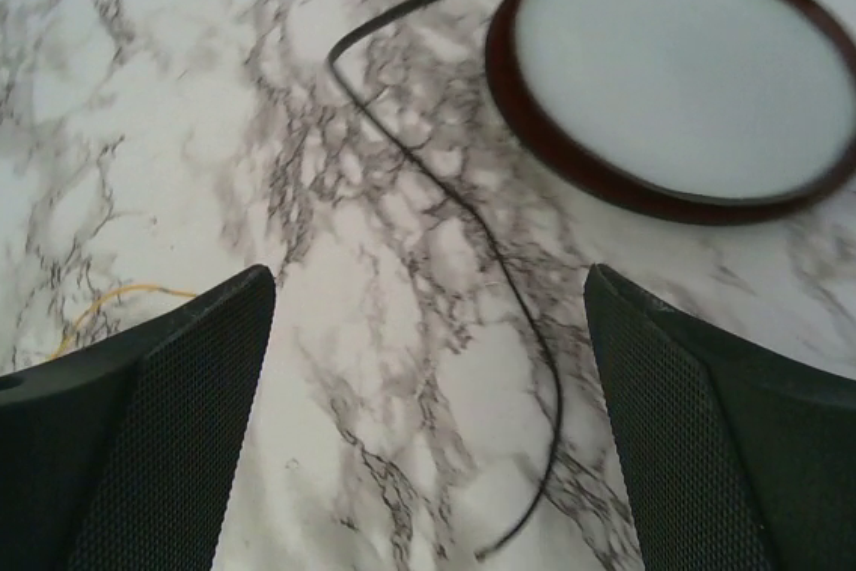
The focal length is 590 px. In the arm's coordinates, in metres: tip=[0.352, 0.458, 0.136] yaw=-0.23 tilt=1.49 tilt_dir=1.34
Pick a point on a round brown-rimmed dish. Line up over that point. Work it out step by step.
Round brown-rimmed dish: at (678, 74)
Spot straight below the gripper: (434, 419)
Offset right in the image ≈ 0.131 m
Offset up in the image ≈ 0.172 m
Image right, in the arm's axes = (cos(yaw), sin(yaw)) = (cos(-0.23), sin(-0.23)) = (0.974, -0.228)
Image up, in the arm's axes = (-sin(yaw), cos(yaw)) = (0.228, 0.974)
Move = offset right · image right + offset up · image up = 0.131 · (0.974, -0.228) + 0.172 · (0.228, 0.974) = (0.167, 0.138) m
Goal = tip + move = (0.352, 0.458) + (0.167, 0.138) = (0.519, 0.596) m
Distance to move = √(0.167² + 0.138²) = 0.217 m
Already lined up (within 0.02 m)? 0.217 ≥ 0.02, so no
